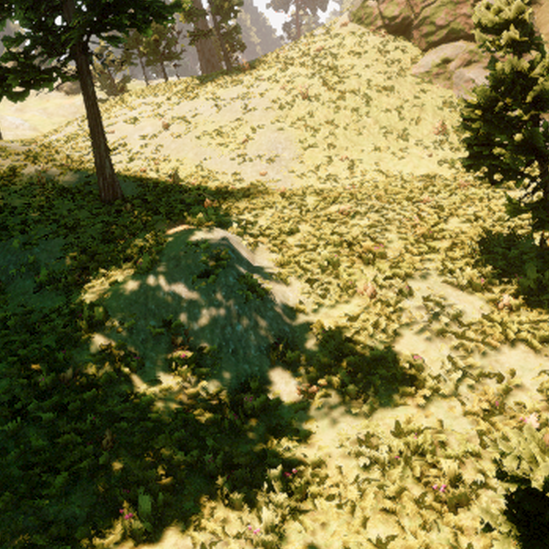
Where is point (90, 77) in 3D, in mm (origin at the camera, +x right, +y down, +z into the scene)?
(-6372, -6800, 15921)

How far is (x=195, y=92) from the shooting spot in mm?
28660

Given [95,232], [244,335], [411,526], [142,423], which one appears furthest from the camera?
[95,232]

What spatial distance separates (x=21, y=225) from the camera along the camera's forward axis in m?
15.1

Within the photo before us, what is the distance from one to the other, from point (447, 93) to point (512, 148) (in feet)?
46.2

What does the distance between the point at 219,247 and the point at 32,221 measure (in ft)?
24.1

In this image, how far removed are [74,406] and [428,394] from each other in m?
6.30

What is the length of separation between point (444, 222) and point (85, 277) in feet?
32.6

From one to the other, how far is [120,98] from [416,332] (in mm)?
28818

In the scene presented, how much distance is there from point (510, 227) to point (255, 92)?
1646 centimetres

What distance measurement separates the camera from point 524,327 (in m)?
11.0

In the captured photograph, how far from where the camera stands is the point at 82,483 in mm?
7847

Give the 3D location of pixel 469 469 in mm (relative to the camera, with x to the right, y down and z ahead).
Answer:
(2897, 2884, 8983)

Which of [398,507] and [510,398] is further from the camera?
[510,398]

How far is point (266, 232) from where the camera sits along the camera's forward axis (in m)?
15.0

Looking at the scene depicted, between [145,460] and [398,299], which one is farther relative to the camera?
[398,299]

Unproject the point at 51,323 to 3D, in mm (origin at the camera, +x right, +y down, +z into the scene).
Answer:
(-5045, 1088, 11054)

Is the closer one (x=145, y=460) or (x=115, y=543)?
(x=115, y=543)

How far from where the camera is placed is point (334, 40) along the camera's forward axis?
26706 mm

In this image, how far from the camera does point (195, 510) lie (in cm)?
781

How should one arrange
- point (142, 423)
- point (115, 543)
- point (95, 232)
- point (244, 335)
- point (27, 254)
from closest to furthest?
1. point (115, 543)
2. point (142, 423)
3. point (244, 335)
4. point (27, 254)
5. point (95, 232)

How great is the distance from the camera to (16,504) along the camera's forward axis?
721cm

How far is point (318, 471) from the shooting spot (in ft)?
29.5
